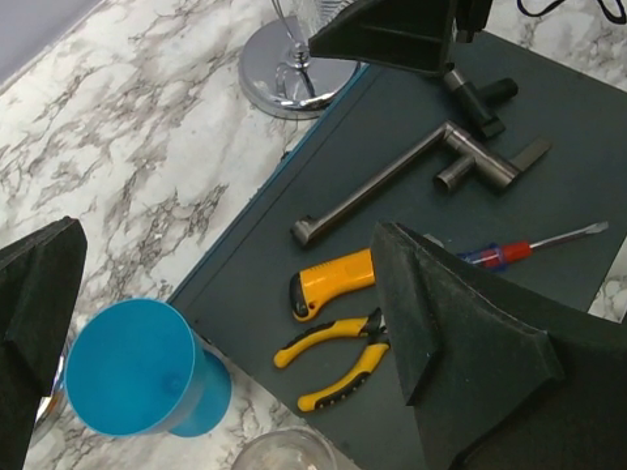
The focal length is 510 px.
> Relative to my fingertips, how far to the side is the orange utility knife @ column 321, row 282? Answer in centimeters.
Roughly 6.8 centimeters right.
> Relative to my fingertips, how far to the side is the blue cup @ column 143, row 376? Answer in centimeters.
Roughly 7.5 centimeters left.
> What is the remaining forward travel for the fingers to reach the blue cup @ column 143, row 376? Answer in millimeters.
46 millimeters or so.
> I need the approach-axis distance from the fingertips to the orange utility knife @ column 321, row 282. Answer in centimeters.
About 12.2 centimeters.
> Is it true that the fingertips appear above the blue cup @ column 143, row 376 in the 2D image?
Yes.
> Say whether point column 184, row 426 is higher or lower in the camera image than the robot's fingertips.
In the camera image, point column 184, row 426 appears lower than the robot's fingertips.
